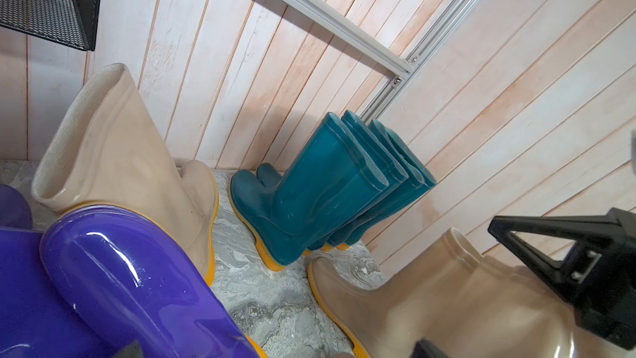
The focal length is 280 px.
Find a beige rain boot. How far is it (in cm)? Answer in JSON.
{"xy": [106, 162], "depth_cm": 22.6}
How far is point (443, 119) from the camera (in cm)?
70.3
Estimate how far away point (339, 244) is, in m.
0.696
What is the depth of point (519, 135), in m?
0.602
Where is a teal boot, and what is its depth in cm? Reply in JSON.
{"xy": [331, 183], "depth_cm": 45.8}
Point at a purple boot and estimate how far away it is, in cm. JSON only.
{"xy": [128, 279], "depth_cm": 20.3}
